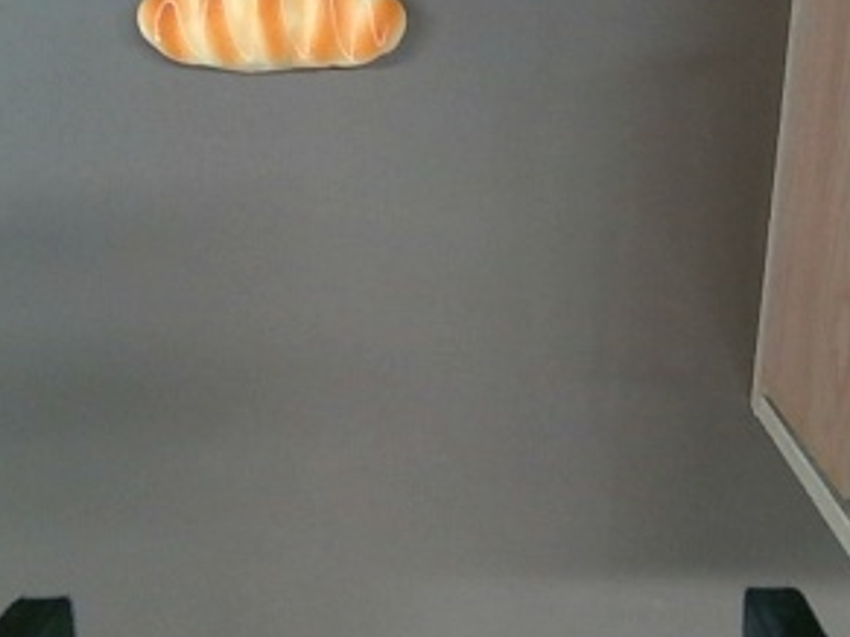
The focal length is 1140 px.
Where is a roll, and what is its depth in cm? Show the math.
Position in the image: (276, 13)
Edge pixels: (138, 8), (407, 8)
Span in pixels = 407 - 138 = 269 px
Real span ≈ 13.8 cm
Depth = focal length · real span / span in pixels = 1140 · 13.8 / 269 = 58.5 cm
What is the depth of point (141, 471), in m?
0.651
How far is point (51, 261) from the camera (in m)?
0.630
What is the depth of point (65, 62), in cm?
61.1
